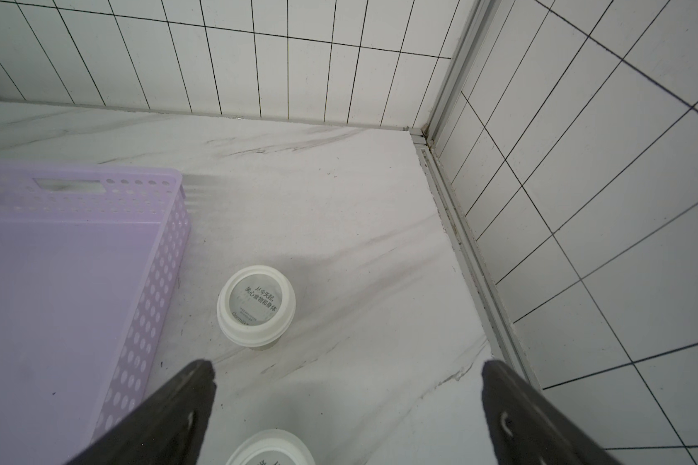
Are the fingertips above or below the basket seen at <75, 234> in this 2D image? Below
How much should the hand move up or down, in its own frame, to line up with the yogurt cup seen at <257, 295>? 10.0 cm down
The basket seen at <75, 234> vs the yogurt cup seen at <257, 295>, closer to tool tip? The yogurt cup
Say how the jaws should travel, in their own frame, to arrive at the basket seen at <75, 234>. 34.3 cm left, 8.6 cm down, 23.6 cm forward
